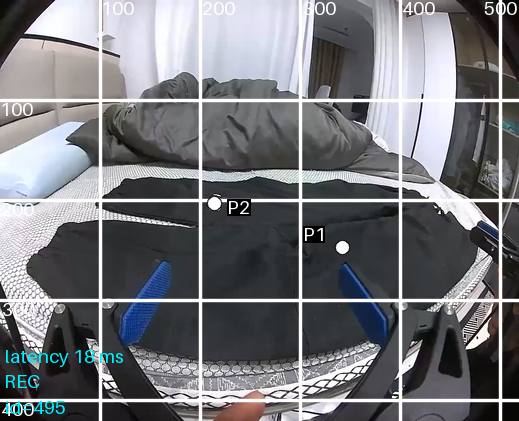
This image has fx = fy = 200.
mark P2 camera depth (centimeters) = 41
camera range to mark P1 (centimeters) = 26
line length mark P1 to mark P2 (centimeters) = 27
